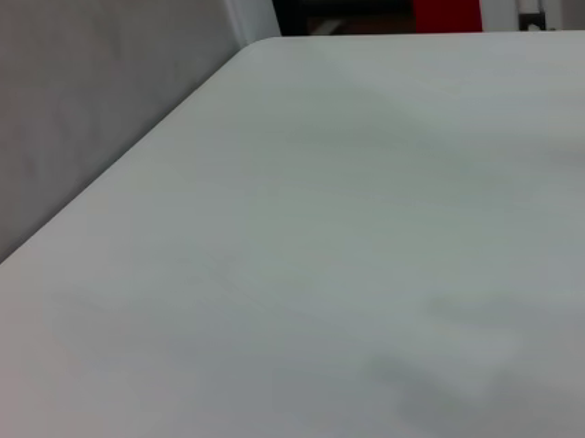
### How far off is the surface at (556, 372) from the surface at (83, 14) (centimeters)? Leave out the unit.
42.5

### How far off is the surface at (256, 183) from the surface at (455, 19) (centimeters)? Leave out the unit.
115.6

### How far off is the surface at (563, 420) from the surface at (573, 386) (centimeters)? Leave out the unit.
1.9

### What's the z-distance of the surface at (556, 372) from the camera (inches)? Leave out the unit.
14.5

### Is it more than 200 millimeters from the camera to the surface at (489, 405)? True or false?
true

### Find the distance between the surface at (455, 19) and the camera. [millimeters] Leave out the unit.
1610

